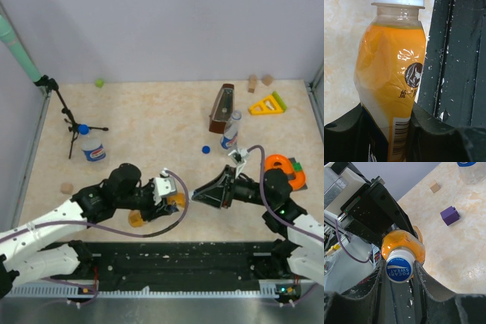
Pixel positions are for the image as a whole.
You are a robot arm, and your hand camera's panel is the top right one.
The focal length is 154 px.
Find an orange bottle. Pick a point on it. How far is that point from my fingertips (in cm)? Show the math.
Where the fingertips would meet: pixel (387, 96), depth ≈ 14.9 cm
Orange bottle: pixel (391, 70), depth ≈ 7.7 cm
Ahead = object depth − fingertip depth = 7.7 − 14.9 = -7.2 cm
Right of the fingertips ≈ 0.2 cm
Down from the fingertips ≈ -2.3 cm
Total distance = √(ahead² + right² + down²) = √((-7.2)² + 0.2² + (-2.3)²) = 7.6 cm
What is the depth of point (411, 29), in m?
0.081
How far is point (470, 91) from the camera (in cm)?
28.6
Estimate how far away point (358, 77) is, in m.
0.089
